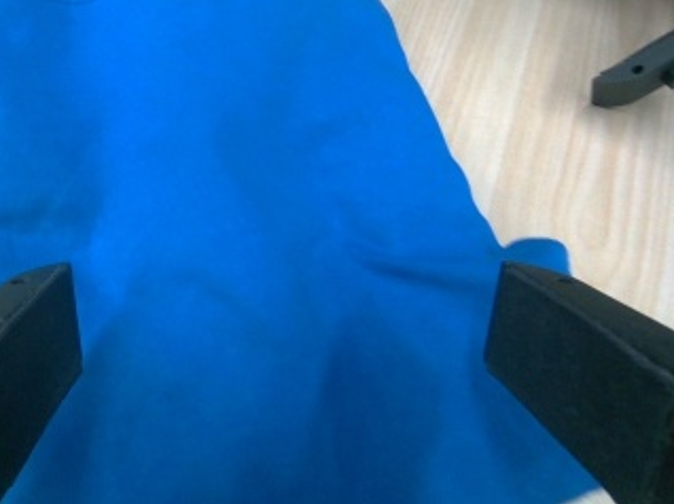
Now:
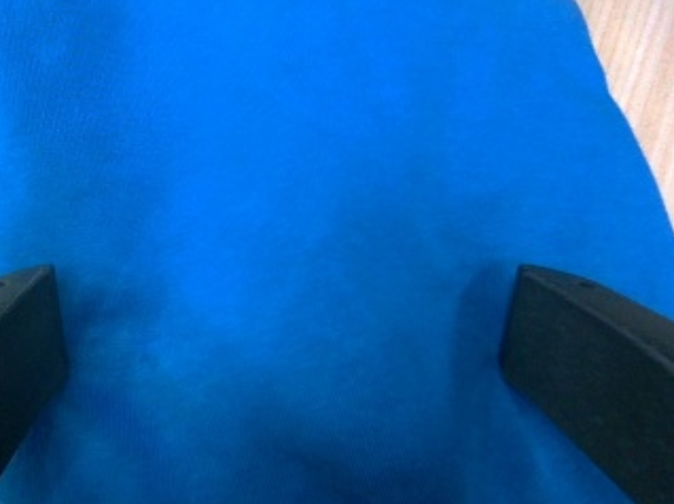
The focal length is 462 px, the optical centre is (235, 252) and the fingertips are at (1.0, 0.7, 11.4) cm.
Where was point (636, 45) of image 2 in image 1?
[441, 42]
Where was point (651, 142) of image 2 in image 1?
[446, 110]
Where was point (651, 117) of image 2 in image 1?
[448, 92]
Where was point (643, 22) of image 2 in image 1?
[447, 23]
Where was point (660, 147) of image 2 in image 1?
[452, 112]
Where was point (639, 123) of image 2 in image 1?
[438, 97]
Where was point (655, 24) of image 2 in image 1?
[455, 26]
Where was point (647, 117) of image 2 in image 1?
[445, 92]
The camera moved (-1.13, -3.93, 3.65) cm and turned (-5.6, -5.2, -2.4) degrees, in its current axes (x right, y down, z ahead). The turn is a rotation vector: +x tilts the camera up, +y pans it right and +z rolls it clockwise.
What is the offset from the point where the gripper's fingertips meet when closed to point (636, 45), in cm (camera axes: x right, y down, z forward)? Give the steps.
Match in image 1: (441, 42)
Lens distortion: small
Without the rotation = (441, 42) rotated by (5.6, 5.2, 2.4) degrees = (517, -17)
Parallax in x = 517 - 636 = -119 px
Pixels from centre = 517 - 235 = 282 px
Depth = (focal length * move right - pixels from centre * move ahead) / parallax = (462 * (-1.13) - 282 * 3.65) / (-119) = (-522.06 - 1029.3) / (-119) = -1551.36 / (-119) = 13.0 cm
Right of the camera = (x - centre x) * depth / focal length = (636 - 235) * 13.0 / 462 = 11.3 cm
Down from the camera = (y - centre y) * depth / focal length = (45 - 252) * 13.0 / 462 = -5.8 cm
From the fingertips = (right, down, depth) - fingertips = (11.3, -5.8, 13.0) - (1.0, 0.7, 11.4) = (10.3, -6.5, 1.6) cm
If I closed now, would that point be between the fingertips? no
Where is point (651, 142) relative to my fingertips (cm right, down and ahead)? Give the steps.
Match in image 1: (446, 110)
Lens distortion: small
Without the rotation = (446, 110) rotated by (5.6, 5.2, 2.4) degrees = (515, 61)
Parallax in x = 515 - 651 = -136 px
Pixels from centre = 515 - 235 = 280 px
Depth = (focal length * move right - pixels from centre * move ahead) / parallax = (462 * (-1.13) - 280 * 3.65) / (-136) = (-522.06 - 1022) / (-136) = -1544.06 / (-136) = 11.4 cm
Right of the camera = (x - centre x) * depth / focal length = (651 - 235) * 11.4 / 462 = 10.3 cm
Down from the camera = (y - centre y) * depth / focal length = (142 - 252) * 11.4 / 462 = -2.7 cm
From the fingertips = (right, down, depth) - fingertips = (10.3, -2.7, 11.4) - (1.0, 0.7, 11.4) = (9.3, -3.4, 0.0) cm
If I closed now, would that point be between the fingertips? no
